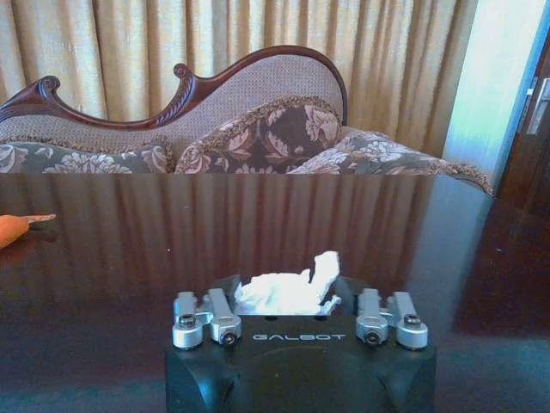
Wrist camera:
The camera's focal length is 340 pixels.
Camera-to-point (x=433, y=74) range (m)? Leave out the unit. 2.30
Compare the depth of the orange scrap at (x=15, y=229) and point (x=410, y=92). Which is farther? point (x=410, y=92)
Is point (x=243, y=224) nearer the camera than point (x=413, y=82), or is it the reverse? point (x=243, y=224)
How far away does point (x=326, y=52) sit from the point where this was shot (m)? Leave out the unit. 2.12
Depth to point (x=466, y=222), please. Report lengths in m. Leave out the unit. 0.40
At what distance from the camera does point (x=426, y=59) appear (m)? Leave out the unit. 2.28
